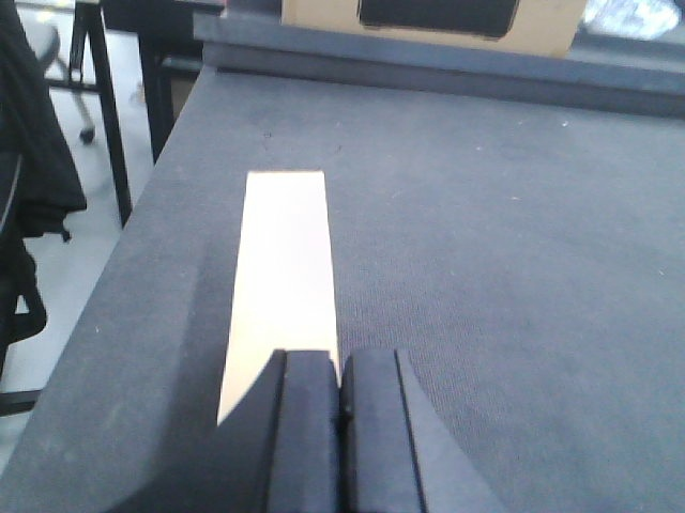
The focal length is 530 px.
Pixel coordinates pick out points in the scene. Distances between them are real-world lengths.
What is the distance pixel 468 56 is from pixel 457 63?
0.02m

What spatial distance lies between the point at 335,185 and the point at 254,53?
32.6 cm

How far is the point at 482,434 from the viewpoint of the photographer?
15.82 inches

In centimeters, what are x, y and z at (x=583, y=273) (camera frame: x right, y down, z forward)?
(26.7, 4.3, 56.5)

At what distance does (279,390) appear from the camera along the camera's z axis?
9.5 cm

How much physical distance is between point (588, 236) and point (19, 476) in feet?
1.95

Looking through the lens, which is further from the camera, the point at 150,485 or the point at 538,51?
the point at 538,51

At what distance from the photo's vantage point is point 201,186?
61.5 centimetres

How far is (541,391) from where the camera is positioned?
0.44 m

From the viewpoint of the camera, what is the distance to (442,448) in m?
0.08

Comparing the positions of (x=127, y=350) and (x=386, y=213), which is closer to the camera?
(x=127, y=350)

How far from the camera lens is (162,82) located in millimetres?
1437

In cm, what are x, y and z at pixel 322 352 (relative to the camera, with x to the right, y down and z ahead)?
(-0.2, 2.5, 10.8)

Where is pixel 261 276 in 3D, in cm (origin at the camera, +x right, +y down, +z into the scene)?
(-4.0, 2.4, 29.3)

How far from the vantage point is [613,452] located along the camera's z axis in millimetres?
402

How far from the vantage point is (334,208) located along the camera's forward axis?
0.60 metres

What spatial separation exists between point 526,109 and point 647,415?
56.3 centimetres

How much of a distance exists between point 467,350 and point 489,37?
1.949ft

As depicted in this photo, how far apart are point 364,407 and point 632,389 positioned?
0.45m

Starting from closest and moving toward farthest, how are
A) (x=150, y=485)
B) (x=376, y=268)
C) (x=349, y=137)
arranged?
1. (x=150, y=485)
2. (x=376, y=268)
3. (x=349, y=137)

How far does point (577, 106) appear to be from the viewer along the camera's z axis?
0.90 meters

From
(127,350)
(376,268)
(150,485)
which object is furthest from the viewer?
(376,268)

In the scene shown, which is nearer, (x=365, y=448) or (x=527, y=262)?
(x=365, y=448)
